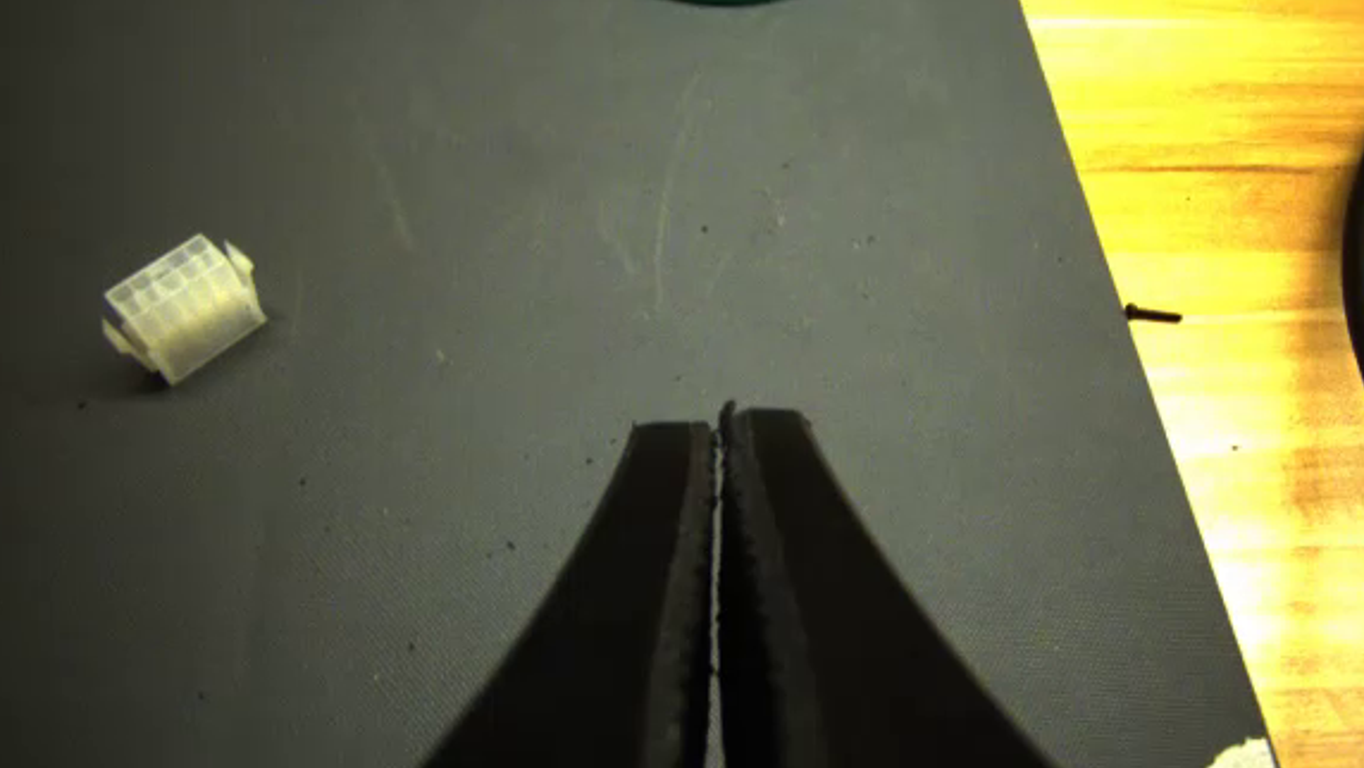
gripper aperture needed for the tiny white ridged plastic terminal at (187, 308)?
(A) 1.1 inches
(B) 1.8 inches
(A)
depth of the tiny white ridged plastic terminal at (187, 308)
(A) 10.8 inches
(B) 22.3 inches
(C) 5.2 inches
(A)
